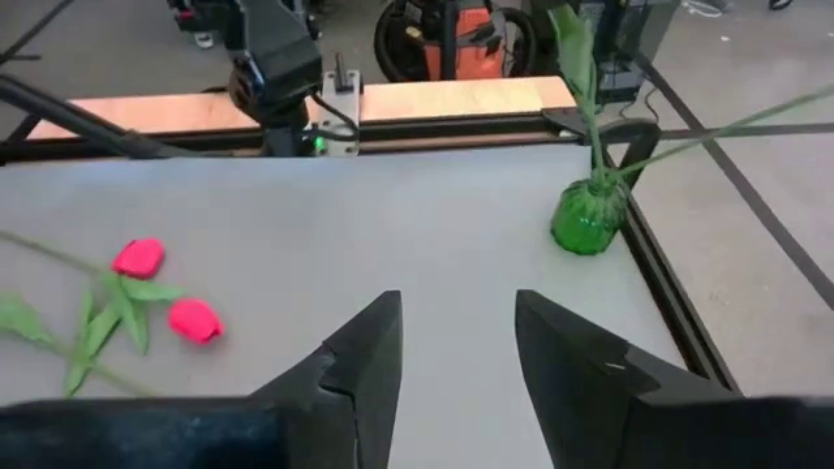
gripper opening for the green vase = 6.2 cm
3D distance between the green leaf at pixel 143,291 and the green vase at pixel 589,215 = 41.5 cm
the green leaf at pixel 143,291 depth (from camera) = 37.1 cm
